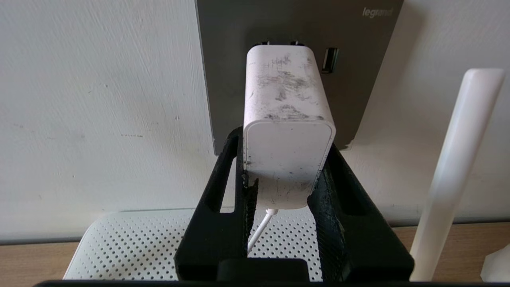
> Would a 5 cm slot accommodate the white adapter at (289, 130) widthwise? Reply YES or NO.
YES
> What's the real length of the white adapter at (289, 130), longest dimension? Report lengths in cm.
7.0 cm or so.
